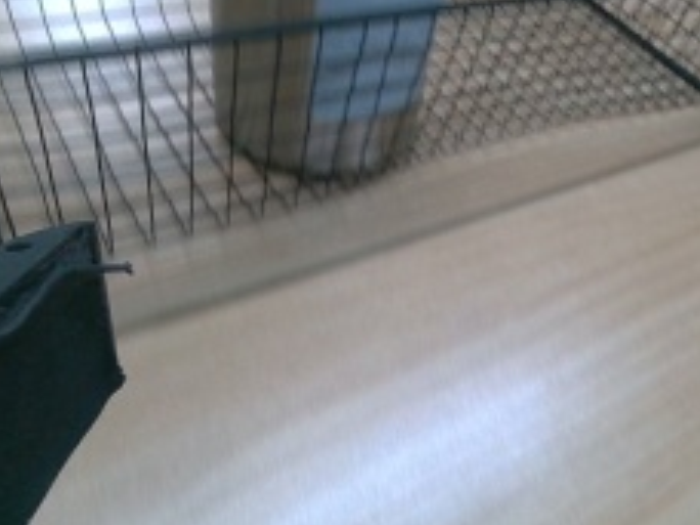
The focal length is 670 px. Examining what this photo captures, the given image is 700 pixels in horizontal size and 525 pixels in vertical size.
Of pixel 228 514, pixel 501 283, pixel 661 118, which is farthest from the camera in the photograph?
pixel 661 118

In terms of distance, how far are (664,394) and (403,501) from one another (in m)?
0.099

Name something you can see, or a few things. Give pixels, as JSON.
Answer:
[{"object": "can", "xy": [330, 32]}, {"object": "basket", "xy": [105, 124]}]

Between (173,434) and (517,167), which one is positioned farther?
(517,167)

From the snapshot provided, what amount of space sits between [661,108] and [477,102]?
10.2 cm

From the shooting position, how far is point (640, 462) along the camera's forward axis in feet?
0.653

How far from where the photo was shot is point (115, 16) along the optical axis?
32.3cm

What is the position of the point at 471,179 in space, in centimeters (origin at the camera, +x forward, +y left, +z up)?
(27.8, -5.1, 3.5)

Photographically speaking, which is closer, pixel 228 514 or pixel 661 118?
pixel 228 514

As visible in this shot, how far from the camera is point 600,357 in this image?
22.4 centimetres

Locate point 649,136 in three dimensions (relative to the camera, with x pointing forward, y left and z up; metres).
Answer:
(0.318, -0.146, 0.061)

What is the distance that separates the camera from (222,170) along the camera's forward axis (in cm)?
26.1

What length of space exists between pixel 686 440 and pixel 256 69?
190 mm

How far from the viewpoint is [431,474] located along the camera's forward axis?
0.189 metres

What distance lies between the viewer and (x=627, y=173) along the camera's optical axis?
0.296 m

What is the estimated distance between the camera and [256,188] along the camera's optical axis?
0.257m

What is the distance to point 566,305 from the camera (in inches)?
9.38

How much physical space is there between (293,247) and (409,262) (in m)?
0.042
